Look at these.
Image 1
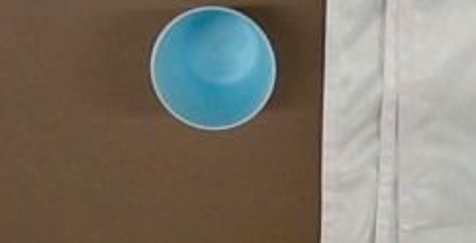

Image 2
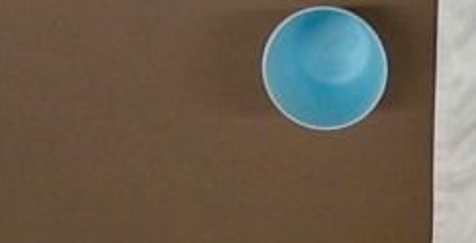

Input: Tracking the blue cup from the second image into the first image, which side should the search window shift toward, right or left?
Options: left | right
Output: left
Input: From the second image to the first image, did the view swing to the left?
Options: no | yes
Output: no
